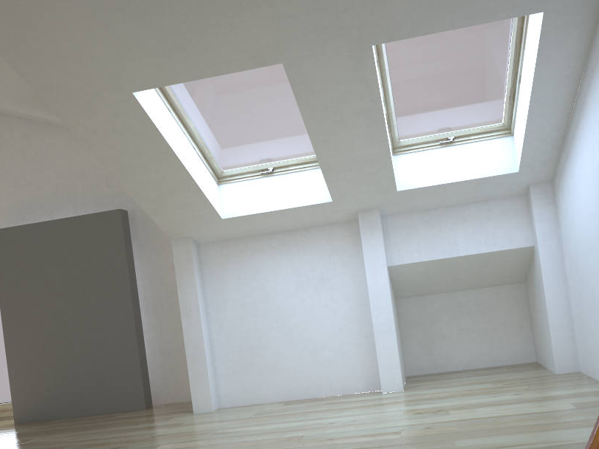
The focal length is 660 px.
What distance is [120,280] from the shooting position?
730 cm

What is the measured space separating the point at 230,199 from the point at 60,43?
7.69 ft

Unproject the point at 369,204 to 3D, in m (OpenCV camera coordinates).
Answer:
(0.65, -0.18, 6.08)

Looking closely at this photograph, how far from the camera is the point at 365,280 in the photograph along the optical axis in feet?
20.5

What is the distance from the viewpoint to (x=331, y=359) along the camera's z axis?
20.5 feet

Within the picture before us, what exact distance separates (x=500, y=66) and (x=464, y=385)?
2.73 meters

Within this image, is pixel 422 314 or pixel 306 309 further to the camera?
pixel 422 314

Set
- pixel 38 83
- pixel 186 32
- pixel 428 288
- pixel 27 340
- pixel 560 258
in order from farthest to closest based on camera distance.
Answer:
1. pixel 27 340
2. pixel 428 288
3. pixel 560 258
4. pixel 38 83
5. pixel 186 32

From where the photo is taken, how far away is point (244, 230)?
21.0ft

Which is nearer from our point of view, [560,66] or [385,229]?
[560,66]

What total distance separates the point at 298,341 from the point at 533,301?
2.37 meters

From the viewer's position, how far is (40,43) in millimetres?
4148

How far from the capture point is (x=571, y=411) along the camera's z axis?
4080mm

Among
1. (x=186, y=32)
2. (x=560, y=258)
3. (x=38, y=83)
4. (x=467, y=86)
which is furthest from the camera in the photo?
(x=560, y=258)

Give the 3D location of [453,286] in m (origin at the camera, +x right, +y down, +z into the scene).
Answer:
(1.61, 0.65, 6.79)

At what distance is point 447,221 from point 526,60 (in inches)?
70.3

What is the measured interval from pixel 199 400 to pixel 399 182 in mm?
2830

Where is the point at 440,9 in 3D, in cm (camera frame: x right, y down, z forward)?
(85, -128, 406)

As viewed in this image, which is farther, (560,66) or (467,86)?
(467,86)

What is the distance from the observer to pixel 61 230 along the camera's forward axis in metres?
7.48

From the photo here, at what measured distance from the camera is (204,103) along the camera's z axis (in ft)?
17.4

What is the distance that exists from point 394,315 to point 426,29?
9.31ft

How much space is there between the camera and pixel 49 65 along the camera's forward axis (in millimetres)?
4312
